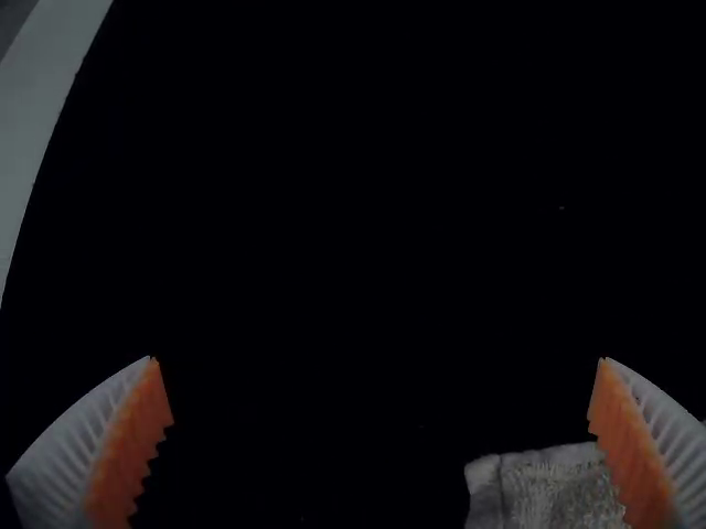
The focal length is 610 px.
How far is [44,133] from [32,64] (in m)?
0.172

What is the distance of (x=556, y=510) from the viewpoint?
186 millimetres

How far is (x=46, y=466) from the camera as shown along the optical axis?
8.8cm

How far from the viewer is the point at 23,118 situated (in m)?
0.437

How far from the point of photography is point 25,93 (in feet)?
1.522

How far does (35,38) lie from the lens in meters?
0.539

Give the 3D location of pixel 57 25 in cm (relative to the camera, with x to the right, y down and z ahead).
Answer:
(-36.9, -28.2, 53.1)

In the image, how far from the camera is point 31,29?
1.857 ft

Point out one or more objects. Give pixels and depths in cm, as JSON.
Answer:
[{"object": "towel", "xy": [547, 486], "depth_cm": 19.2}]

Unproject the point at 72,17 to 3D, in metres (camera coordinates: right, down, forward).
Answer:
(-0.348, -0.288, 0.528)

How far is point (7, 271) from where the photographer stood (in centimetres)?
32.7

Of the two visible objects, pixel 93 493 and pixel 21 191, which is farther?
pixel 21 191

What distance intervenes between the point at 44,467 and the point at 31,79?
53.7 centimetres

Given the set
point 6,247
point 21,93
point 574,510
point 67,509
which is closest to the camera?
point 67,509

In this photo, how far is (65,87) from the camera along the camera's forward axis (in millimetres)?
436

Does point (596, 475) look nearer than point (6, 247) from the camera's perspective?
Yes

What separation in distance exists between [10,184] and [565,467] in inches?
16.92

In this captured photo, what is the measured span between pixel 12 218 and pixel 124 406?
0.341 m
